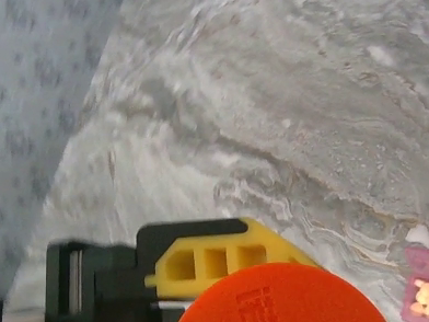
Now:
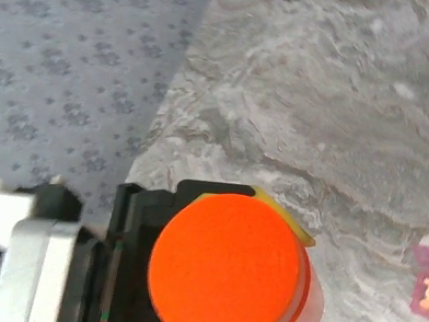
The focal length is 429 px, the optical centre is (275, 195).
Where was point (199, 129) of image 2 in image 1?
[142, 104]
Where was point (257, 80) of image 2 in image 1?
[206, 43]
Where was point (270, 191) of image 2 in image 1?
[229, 176]
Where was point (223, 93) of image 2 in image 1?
[167, 60]
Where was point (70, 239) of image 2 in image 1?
moved
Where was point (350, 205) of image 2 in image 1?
[324, 193]
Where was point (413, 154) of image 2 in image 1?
[394, 132]
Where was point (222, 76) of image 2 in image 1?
[165, 38]
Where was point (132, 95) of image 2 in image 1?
[59, 63]
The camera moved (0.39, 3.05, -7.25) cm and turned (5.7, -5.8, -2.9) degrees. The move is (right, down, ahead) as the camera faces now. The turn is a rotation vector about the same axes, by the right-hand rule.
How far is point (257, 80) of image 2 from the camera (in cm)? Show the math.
Same point in image 1: (206, 43)
Lens distortion: small
Without the rotation = (206, 43) rotated by (-5.7, 5.8, 2.9) degrees = (258, 89)
Parallax in y = 89 - 80 = 9 px, too small to triangulate
Depth by eye ≈ 63.1 cm
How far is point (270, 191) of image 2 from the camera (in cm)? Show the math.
Same point in image 1: (229, 176)
Lens distortion: small
Without the rotation = (229, 176) rotated by (-5.7, 5.8, 2.9) degrees = (273, 218)
Parallax in y = 218 - 191 = 27 px
Pixels from centre = 218 - 195 = 23 px
Depth = (focal length × move down - pixels from centre × move ahead) / parallax = (429 × 3.05 - 23 × (-7.25)) / 27 = (1308.45 - (-166.75)) / 27 = 1475.2 / 27 = 54.6 cm
